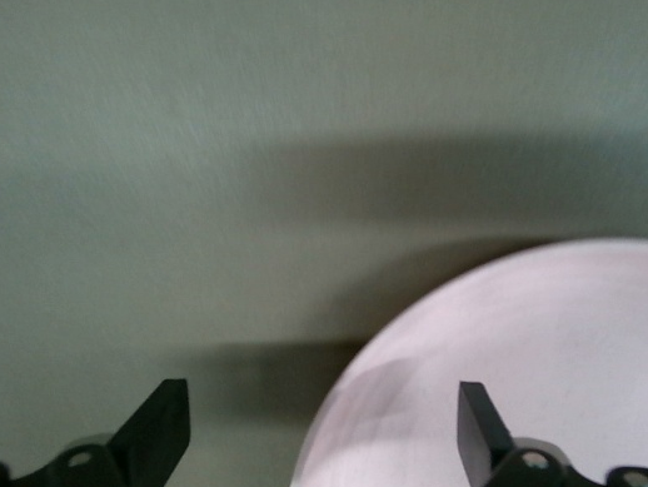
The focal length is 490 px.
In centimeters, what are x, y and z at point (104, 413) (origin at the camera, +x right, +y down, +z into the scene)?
(-8.3, 6.5, 19.0)

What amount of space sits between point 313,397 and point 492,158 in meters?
0.109

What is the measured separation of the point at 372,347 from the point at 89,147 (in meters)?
0.119

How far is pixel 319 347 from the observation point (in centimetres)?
18.1

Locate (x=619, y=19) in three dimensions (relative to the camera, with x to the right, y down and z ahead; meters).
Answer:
(0.100, -0.076, 0.155)

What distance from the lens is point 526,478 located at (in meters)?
0.099

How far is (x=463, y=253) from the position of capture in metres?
0.172

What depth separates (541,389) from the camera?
0.172 metres

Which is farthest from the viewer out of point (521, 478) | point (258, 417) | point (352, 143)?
point (258, 417)

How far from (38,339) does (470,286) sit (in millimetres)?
158

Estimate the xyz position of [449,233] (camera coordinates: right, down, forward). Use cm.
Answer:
(4.5, -0.4, 17.1)

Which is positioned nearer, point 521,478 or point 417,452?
point 521,478

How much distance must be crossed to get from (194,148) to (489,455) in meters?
0.131

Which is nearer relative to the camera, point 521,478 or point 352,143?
point 521,478

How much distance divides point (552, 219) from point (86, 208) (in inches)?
6.53

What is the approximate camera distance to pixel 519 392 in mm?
172

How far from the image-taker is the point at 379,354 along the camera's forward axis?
0.538 ft

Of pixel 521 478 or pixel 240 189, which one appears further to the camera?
pixel 240 189

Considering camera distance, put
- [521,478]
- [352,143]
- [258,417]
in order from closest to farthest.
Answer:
[521,478] < [352,143] < [258,417]

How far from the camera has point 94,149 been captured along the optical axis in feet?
0.565

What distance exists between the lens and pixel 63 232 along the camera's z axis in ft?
0.584

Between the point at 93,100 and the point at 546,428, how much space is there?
0.199 metres

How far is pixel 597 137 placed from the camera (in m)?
0.162
